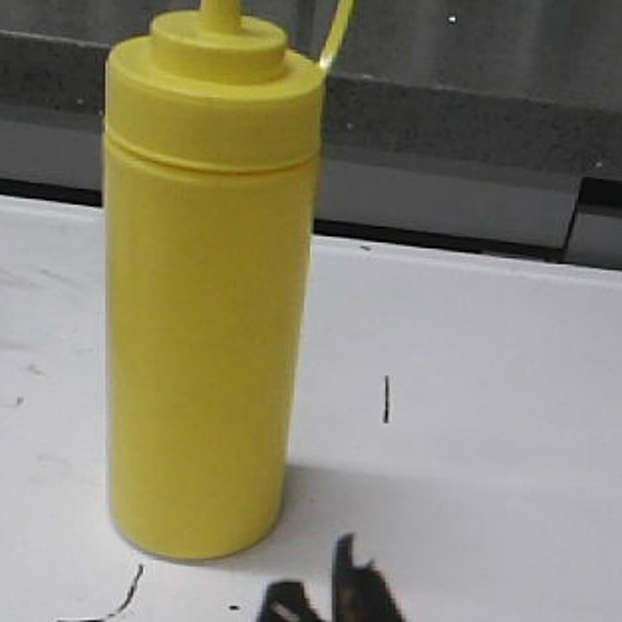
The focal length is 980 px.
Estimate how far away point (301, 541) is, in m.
0.35
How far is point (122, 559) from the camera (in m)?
0.34
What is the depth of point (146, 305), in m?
0.28
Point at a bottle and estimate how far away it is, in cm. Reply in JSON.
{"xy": [207, 311], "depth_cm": 28.3}
